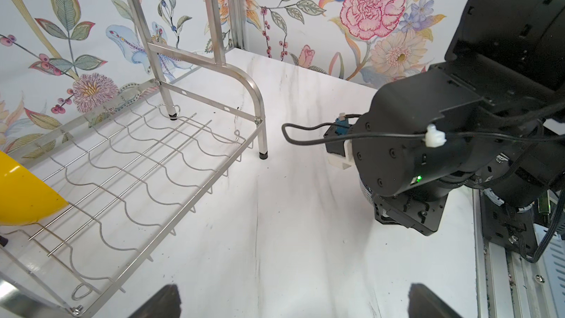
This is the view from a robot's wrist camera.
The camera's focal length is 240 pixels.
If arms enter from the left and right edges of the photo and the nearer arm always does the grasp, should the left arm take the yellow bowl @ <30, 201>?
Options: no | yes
yes
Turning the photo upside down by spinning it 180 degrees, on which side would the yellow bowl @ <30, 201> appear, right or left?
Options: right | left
right
